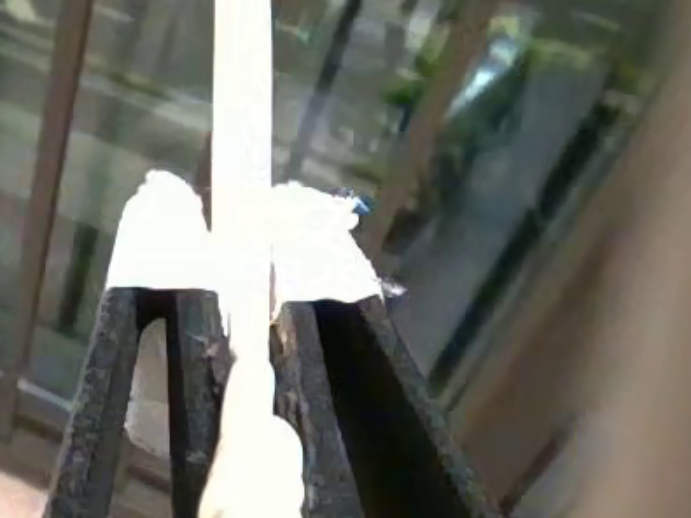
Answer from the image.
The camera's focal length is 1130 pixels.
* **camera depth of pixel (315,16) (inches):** 28.6
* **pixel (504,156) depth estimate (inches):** 30.0
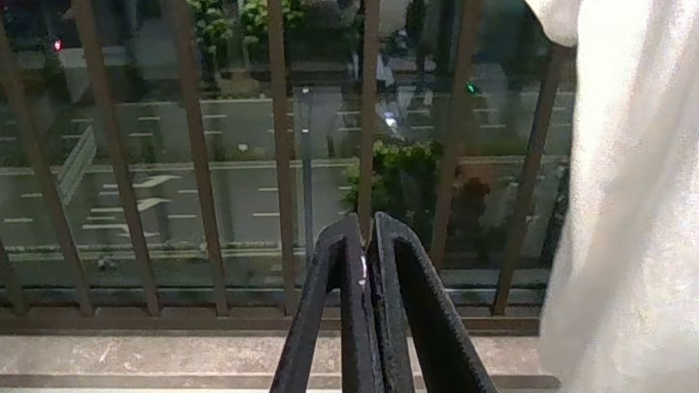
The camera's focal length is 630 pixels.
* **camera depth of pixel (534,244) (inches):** 42.9
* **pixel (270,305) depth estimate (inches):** 45.3
